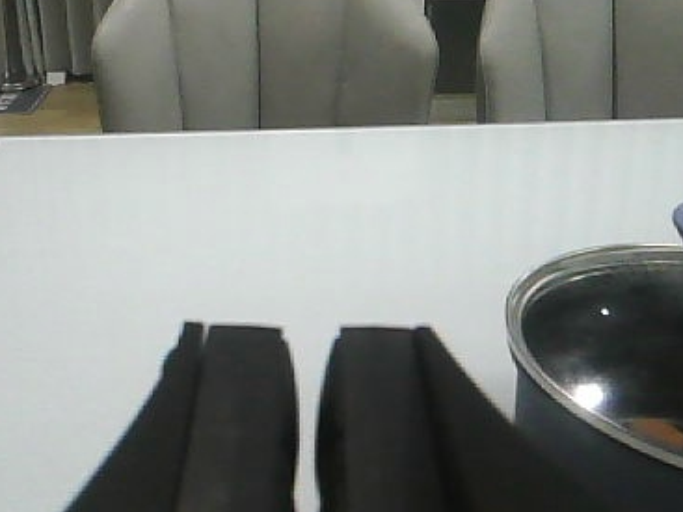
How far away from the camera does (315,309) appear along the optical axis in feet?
1.834

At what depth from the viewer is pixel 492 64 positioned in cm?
125.5

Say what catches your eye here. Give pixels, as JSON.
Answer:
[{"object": "ham", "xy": [659, 431]}]

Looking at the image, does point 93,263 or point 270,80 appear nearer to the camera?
point 93,263

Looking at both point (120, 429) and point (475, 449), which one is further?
point (120, 429)

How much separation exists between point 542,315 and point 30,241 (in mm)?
393

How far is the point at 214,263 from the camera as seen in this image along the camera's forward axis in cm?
61.5

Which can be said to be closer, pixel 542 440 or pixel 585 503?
pixel 585 503

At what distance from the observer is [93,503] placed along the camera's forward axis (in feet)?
0.253

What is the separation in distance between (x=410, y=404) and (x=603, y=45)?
1379 mm

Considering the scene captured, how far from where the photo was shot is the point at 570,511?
3.03 inches

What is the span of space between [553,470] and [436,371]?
22mm

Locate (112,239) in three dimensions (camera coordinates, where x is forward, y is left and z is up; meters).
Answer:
(0.649, 0.164, 0.012)

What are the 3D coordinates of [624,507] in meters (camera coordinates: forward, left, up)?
(0.314, -0.092, -0.082)

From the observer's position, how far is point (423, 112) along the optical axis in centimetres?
129.0

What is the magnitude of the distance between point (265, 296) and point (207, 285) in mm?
40

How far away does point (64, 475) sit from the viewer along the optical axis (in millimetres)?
417

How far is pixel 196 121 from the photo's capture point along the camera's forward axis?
1349mm
